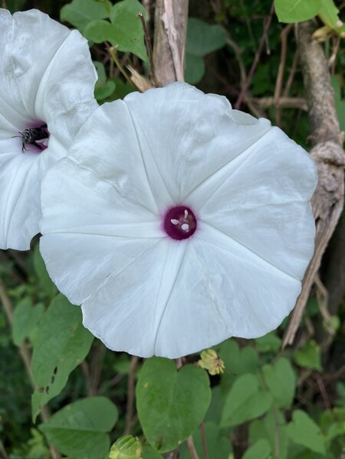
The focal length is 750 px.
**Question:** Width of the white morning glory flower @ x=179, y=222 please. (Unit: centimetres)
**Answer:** 8.1 centimetres

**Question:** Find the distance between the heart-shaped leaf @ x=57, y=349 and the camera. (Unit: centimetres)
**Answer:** 27.2 centimetres

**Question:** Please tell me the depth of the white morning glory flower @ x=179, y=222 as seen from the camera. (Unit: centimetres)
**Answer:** 24.3 centimetres

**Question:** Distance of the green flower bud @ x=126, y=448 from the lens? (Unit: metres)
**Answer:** 0.245 metres

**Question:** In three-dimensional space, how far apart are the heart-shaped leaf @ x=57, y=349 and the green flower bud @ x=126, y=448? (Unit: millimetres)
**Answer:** 47 millimetres

